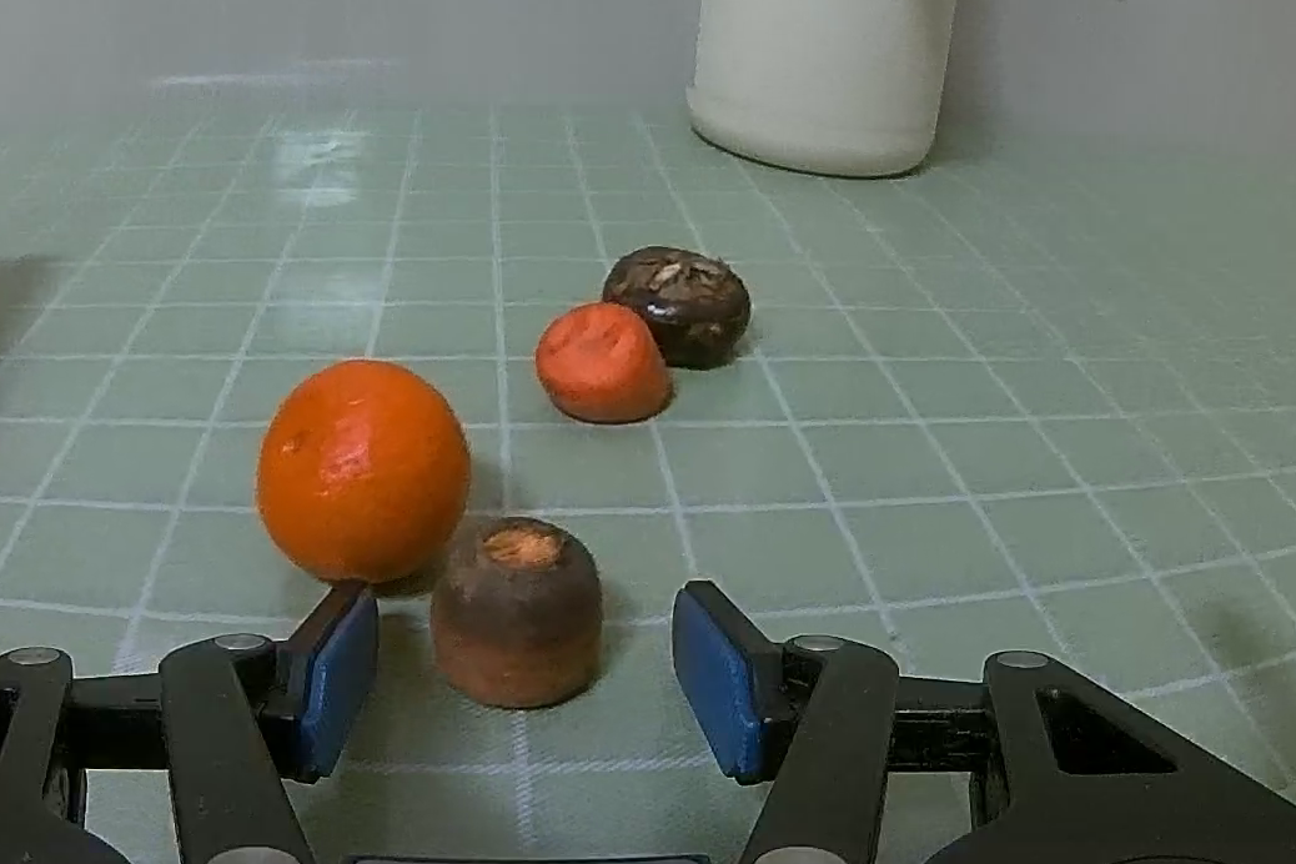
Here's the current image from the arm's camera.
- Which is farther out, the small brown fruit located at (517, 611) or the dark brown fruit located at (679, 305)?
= dark brown fruit
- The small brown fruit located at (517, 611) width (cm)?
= 2.8
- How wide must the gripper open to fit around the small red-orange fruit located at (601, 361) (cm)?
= 2.9
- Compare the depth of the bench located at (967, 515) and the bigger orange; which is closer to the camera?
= bigger orange
